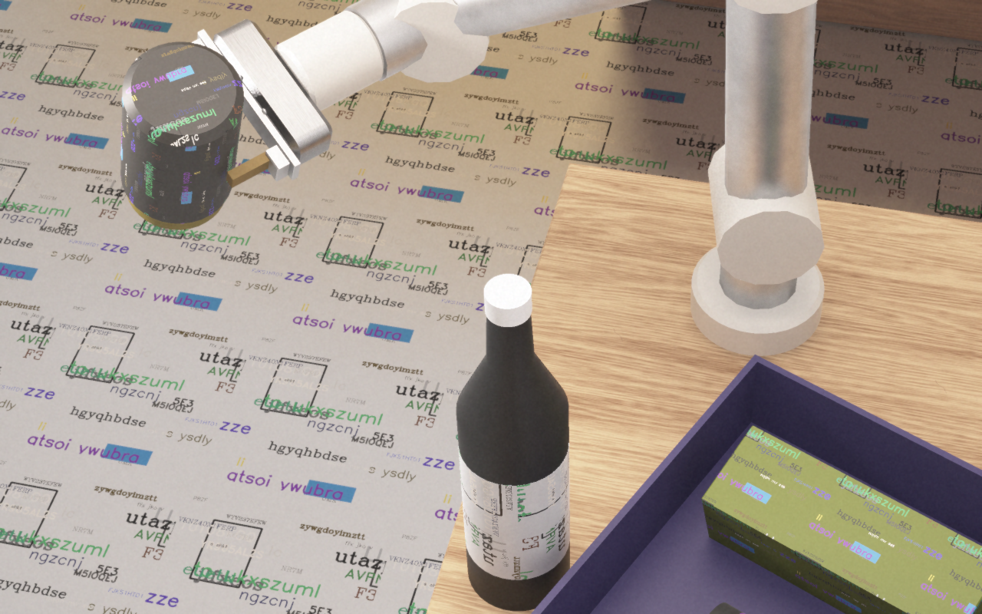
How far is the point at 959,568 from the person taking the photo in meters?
1.368

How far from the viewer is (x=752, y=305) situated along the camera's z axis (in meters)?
1.591

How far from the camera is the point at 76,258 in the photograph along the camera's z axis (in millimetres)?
2867

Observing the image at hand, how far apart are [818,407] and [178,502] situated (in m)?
1.264

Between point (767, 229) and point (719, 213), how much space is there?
0.142 feet

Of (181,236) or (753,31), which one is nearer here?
(753,31)

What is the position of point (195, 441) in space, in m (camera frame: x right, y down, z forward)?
(-0.391, 0.178, 2.630)

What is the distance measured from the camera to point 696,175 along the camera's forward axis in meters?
2.939

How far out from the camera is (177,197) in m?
1.477

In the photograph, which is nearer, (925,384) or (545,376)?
(545,376)

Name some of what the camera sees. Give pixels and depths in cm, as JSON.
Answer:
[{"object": "jar", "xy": [179, 133], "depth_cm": 140.3}]

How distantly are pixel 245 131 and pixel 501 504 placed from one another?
1772mm

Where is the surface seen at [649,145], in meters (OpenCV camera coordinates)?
(0.238, -0.242, 2.987)

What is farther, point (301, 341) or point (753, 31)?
point (301, 341)

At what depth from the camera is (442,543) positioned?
8.217ft

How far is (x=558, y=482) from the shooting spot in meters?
1.358

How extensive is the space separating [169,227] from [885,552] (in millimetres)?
590

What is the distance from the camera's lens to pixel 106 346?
9.020 feet
